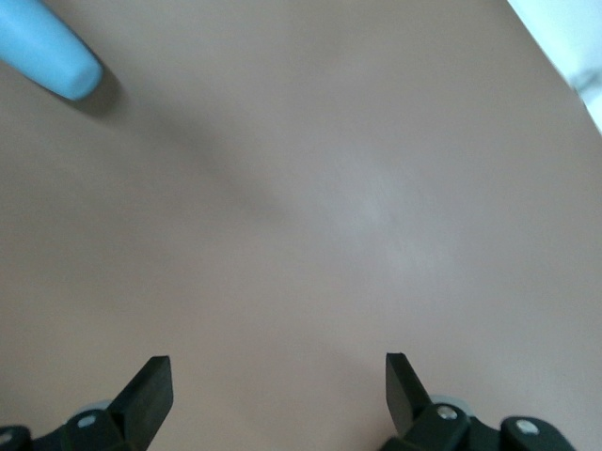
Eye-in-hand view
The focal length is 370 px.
Say whether the light-blue cup at [39, 44] is left of the gripper. Write 1 for yes and 0 for no.

1

Give me the range from the camera to the light-blue cup at [39, 44]. (in inches) Leave out the unit.

14.7

